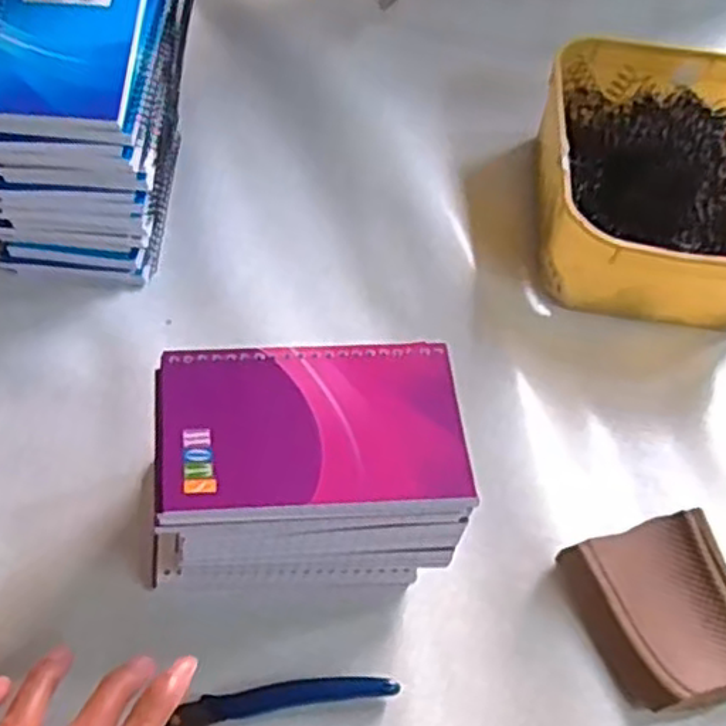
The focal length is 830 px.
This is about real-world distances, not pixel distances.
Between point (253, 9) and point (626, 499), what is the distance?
1.579ft

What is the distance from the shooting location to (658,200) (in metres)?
0.559

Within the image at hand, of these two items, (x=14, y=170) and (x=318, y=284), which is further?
(x=318, y=284)

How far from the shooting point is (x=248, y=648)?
1.264 ft

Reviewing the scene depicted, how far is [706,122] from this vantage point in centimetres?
56.1

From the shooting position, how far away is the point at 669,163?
0.554 meters

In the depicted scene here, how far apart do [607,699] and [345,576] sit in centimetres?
13.6

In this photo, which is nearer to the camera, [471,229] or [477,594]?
[477,594]

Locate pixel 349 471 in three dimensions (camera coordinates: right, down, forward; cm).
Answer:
(-0.7, 4.6, 34.6)

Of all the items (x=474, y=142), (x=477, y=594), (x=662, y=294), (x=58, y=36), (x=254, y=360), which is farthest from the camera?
(x=474, y=142)

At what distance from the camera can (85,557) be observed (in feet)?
1.322

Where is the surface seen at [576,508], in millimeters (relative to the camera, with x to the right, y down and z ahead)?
(114, 81, 459)

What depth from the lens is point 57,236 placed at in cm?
49.7

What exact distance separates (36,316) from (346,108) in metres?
0.292

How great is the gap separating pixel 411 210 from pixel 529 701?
0.326 metres

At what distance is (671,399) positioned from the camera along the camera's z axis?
528 mm

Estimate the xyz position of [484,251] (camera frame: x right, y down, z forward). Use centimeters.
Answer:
(7.5, -6.9, 55.5)

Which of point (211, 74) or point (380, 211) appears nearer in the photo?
point (380, 211)

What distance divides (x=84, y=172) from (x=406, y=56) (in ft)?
1.054

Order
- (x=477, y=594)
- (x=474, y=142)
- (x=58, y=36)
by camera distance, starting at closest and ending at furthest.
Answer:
(x=477, y=594) → (x=58, y=36) → (x=474, y=142)

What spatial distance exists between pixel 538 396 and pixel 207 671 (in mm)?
254

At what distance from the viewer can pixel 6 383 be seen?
1.515ft

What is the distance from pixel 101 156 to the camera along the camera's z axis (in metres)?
0.447
